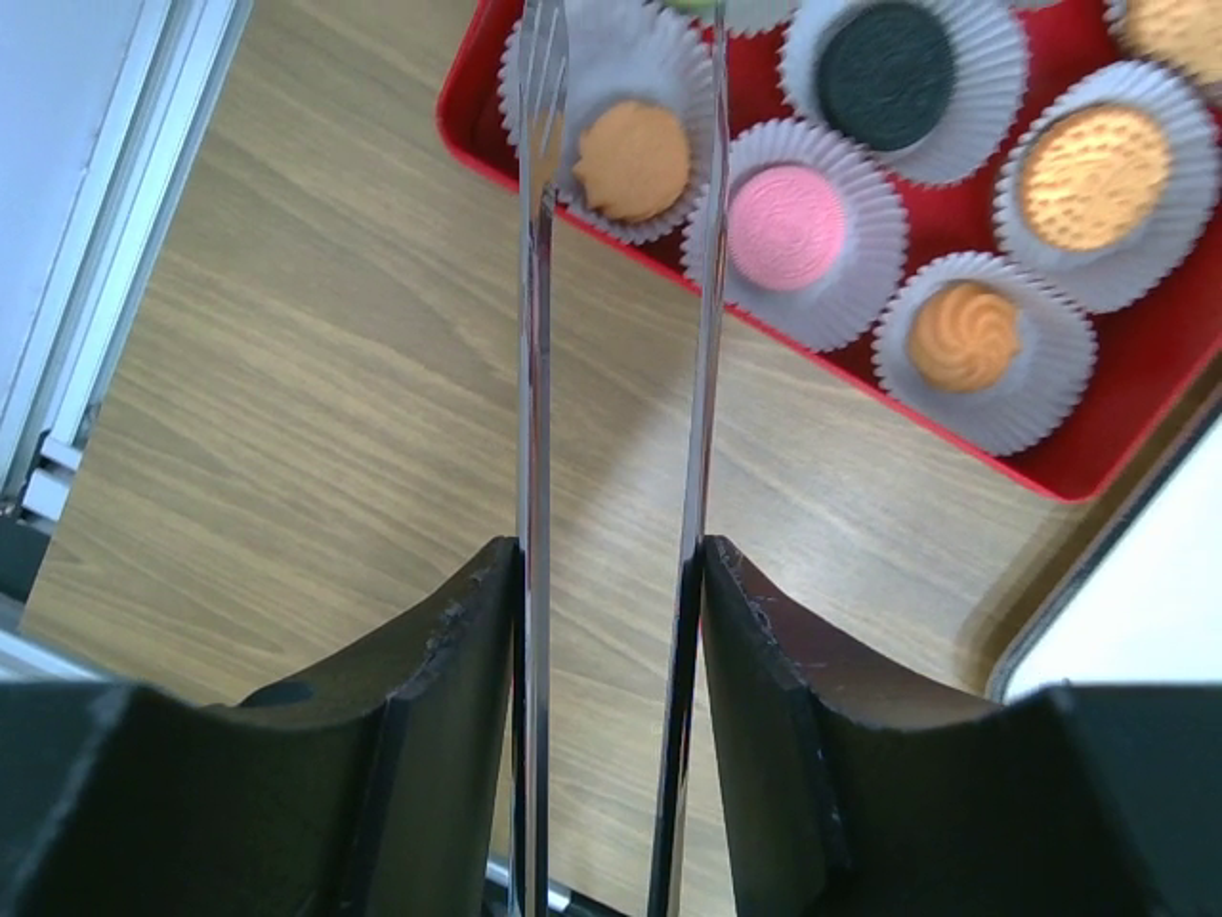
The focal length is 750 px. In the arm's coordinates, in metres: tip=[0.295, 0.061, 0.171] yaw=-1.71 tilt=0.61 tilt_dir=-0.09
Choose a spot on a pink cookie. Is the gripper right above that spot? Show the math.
Pink cookie: pixel (787, 230)
Spot straight below the gripper: (626, 399)
Error right in the image ≈ 0.060 m
Error up in the image ≈ 0.066 m
Image right, in the arm's axes = (cos(yaw), sin(yaw)) = (cos(-1.71), sin(-1.71)) = (-0.139, -0.990)
Image up, in the arm's axes = (-sin(yaw), cos(yaw)) = (0.990, -0.139)
Move = error right × image right + error up × image up = 0.060 × (-0.139, -0.990) + 0.066 × (0.990, -0.139) = (0.057, -0.069) m
Goal = tip + move = (0.295, 0.061) + (0.057, -0.069) = (0.352, -0.008) m
Length of the move = √(0.057² + (-0.069)²) = 0.089 m
Lined up (within 0.02 m)? 0.089 ≥ 0.02, so no
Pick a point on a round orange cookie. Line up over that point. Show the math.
Round orange cookie: pixel (965, 344)
Spot straight below the gripper: (626, 399)
Error right in the image ≈ 0.129 m
Error up in the image ≈ 0.024 m
Image right, in the arm's axes = (cos(yaw), sin(yaw)) = (cos(-1.71), sin(-1.71)) = (-0.139, -0.990)
Image up, in the arm's axes = (-sin(yaw), cos(yaw)) = (0.990, -0.139)
Move = error right × image right + error up × image up = 0.129 × (-0.139, -0.990) + 0.024 × (0.990, -0.139) = (0.006, -0.131) m
Goal = tip + move = (0.295, 0.061) + (0.006, -0.131) = (0.301, -0.070) m
Length of the move = √(0.006² + (-0.131)²) = 0.131 m
Lined up before moving (within 0.02 m)? 0.131 ≥ 0.02, so no
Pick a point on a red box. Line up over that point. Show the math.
Red box: pixel (1156, 344)
Spot straight below the gripper: (626, 399)
Error right in the image ≈ 0.185 m
Error up in the image ≈ 0.027 m
Image right, in the arm's axes = (cos(yaw), sin(yaw)) = (cos(-1.71), sin(-1.71)) = (-0.139, -0.990)
Image up, in the arm's axes = (-sin(yaw), cos(yaw)) = (0.990, -0.139)
Move = error right × image right + error up × image up = 0.185 × (-0.139, -0.990) + 0.027 × (0.990, -0.139) = (0.001, -0.187) m
Goal = tip + move = (0.295, 0.061) + (0.001, -0.187) = (0.296, -0.126) m
Length of the move = √(0.001² + (-0.187)²) = 0.187 m
Lined up before moving (within 0.02 m)? 0.187 ≥ 0.02, so no
